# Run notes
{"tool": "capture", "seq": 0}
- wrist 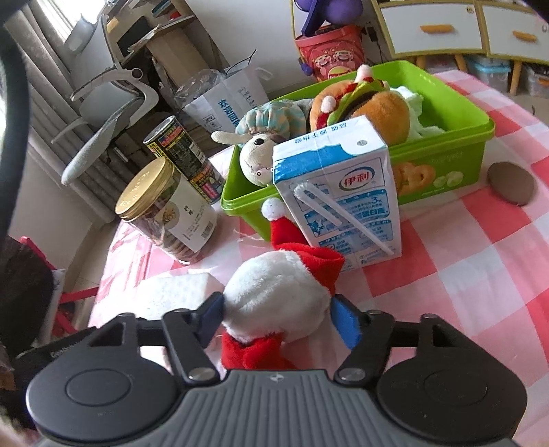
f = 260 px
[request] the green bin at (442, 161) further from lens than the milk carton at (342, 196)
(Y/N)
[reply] Y
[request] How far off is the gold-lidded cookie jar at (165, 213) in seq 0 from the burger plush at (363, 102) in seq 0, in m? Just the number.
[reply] 0.208
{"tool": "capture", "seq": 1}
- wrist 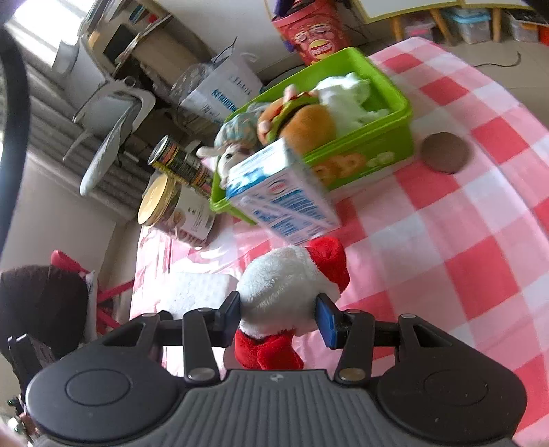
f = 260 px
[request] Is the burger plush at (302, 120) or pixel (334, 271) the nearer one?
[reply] pixel (334, 271)
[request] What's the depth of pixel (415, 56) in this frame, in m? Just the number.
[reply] 0.293
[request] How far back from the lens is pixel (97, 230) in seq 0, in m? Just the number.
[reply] 1.437
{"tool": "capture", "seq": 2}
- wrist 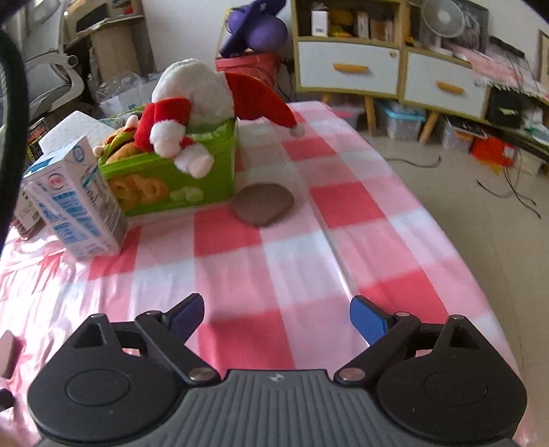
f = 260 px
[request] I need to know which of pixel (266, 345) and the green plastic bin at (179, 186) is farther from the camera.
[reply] green plastic bin at (179, 186)
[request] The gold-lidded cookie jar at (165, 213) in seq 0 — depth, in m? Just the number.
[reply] 0.244
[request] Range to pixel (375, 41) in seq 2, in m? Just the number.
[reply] 0.649
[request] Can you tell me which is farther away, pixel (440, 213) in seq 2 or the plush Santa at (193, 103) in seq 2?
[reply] pixel (440, 213) in seq 2
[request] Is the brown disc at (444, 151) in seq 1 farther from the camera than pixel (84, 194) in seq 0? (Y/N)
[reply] N
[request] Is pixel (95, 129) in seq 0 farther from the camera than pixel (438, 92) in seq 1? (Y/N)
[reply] Y
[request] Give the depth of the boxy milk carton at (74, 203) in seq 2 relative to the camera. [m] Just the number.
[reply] 0.156
